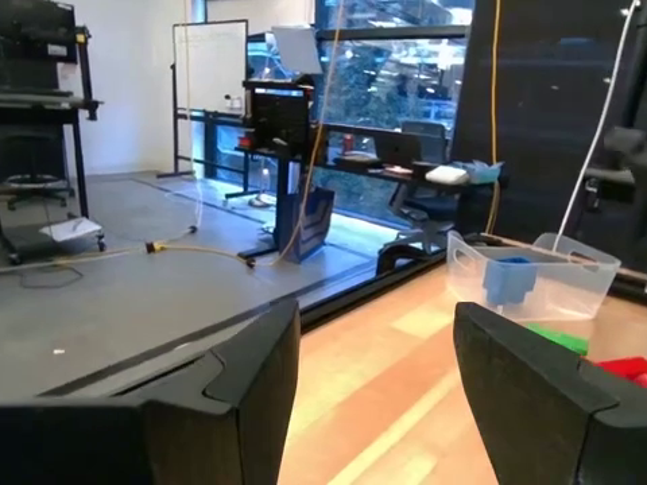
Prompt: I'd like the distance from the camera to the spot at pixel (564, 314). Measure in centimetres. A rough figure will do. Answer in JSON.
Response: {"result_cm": 57}

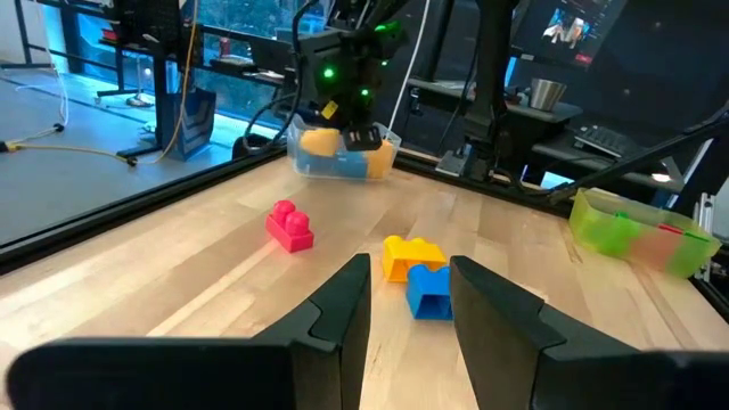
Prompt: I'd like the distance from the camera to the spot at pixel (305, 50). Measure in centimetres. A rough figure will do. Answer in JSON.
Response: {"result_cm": 44}

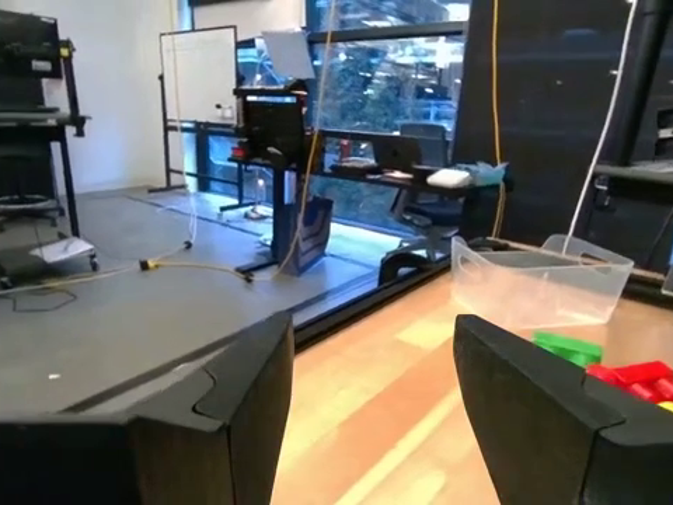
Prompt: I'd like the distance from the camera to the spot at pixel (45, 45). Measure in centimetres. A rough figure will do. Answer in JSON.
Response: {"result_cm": 285}

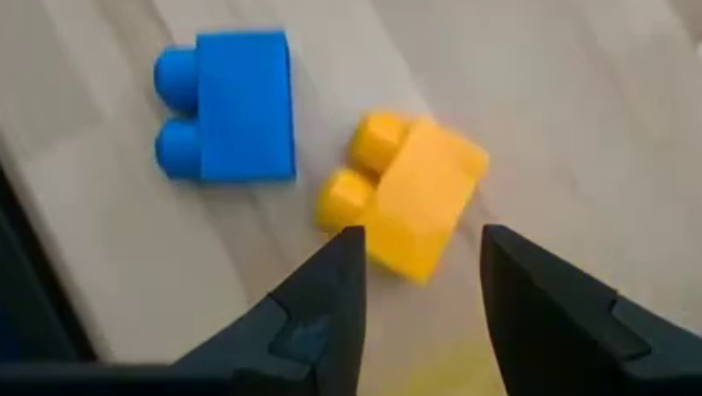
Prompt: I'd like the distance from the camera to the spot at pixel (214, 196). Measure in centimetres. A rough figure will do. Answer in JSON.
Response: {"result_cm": 26}

